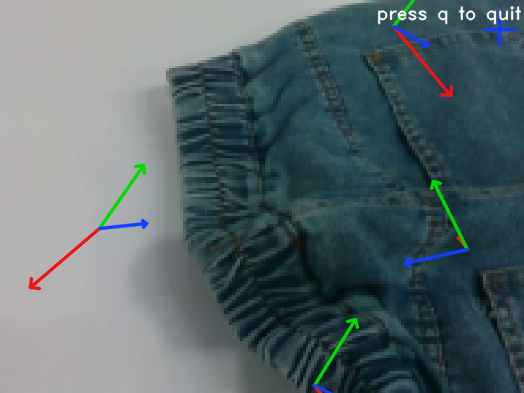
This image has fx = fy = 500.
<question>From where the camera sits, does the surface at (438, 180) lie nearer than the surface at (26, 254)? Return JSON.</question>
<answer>{"answer": false}</answer>
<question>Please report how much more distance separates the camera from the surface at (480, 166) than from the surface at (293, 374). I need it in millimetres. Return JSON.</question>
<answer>{"answer_mm": 85}</answer>
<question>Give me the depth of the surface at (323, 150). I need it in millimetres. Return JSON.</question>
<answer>{"answer_mm": 300}</answer>
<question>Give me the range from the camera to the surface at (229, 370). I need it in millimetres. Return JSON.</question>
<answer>{"answer_mm": 249}</answer>
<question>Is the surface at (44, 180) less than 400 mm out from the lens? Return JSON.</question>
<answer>{"answer": true}</answer>
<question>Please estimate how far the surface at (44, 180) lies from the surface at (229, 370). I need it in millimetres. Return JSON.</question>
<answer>{"answer_mm": 145}</answer>
